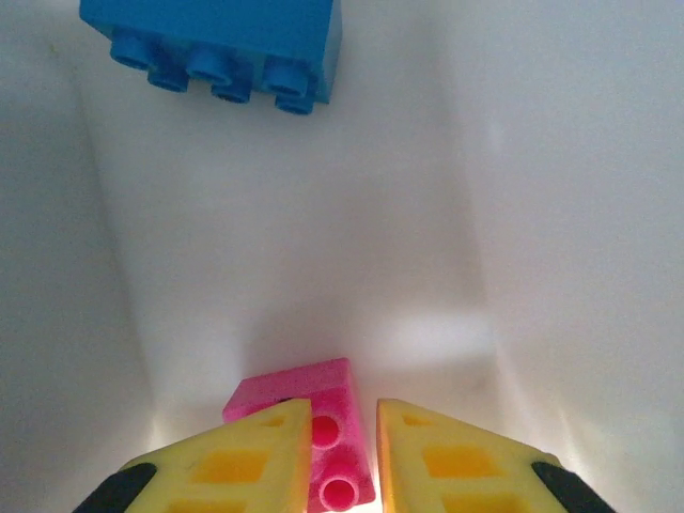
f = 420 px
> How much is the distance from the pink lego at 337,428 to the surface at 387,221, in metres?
0.053 metres
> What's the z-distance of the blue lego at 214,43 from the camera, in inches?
3.1 inches
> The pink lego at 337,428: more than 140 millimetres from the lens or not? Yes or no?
no
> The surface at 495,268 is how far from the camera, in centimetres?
11.3 centimetres
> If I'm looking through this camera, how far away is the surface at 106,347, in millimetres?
104 millimetres
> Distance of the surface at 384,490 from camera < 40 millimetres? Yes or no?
no
